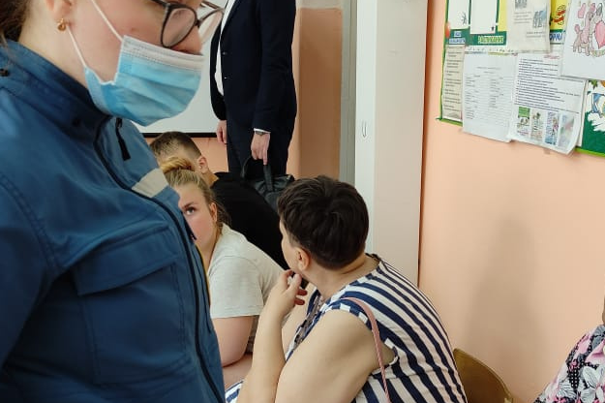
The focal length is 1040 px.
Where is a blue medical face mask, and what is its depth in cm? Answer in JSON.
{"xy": [141, 77], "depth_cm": 81.8}
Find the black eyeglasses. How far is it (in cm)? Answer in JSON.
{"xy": [173, 12], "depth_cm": 82.8}
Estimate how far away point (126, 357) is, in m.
0.777
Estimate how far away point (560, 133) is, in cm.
161.8
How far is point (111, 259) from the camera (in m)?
0.765
